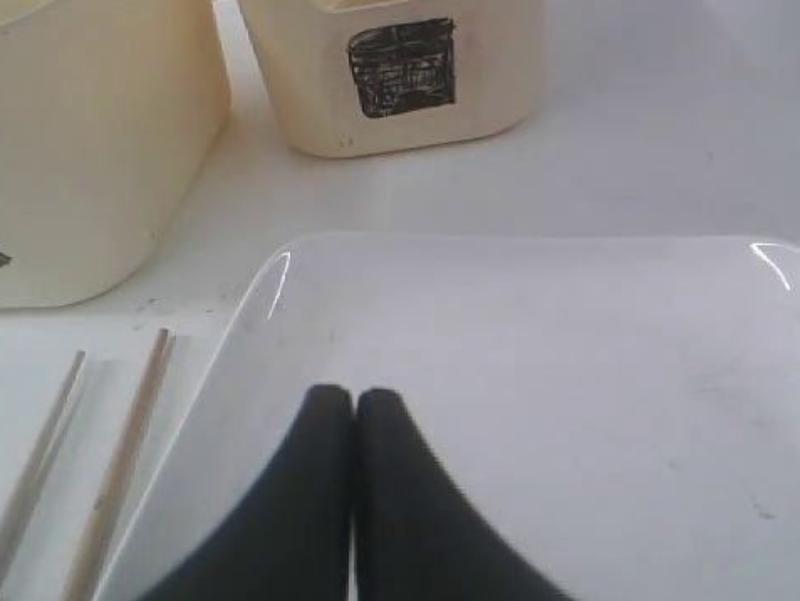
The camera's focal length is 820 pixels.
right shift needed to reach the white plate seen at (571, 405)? Yes.
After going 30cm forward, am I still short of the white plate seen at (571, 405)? No.
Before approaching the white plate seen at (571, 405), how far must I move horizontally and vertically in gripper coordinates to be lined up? Right: 8.4cm, down: 9.9cm.
